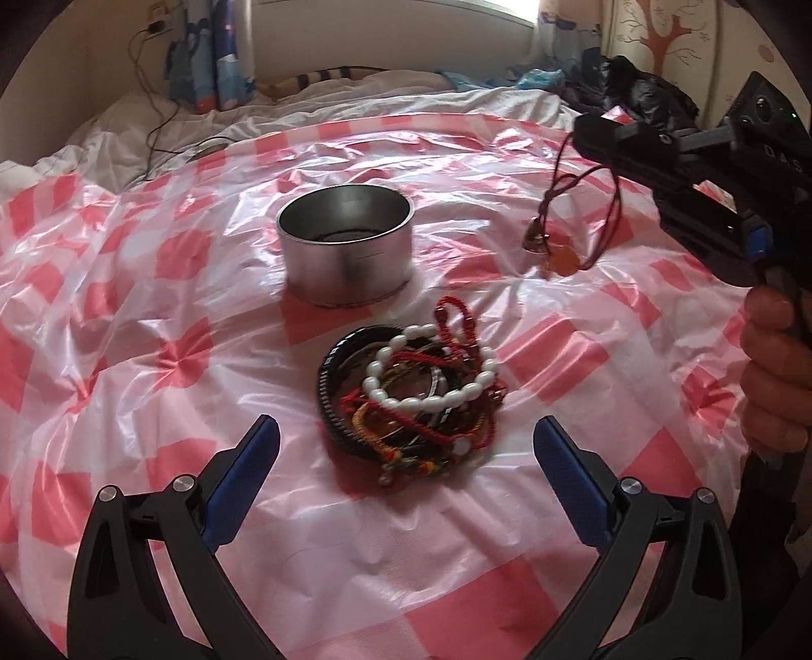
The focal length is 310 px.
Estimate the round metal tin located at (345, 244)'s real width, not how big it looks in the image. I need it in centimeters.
8.5 cm
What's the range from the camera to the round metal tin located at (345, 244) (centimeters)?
17.1 cm
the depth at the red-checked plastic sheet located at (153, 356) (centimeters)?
17.6 cm
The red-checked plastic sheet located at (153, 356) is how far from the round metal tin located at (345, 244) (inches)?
6.6 in
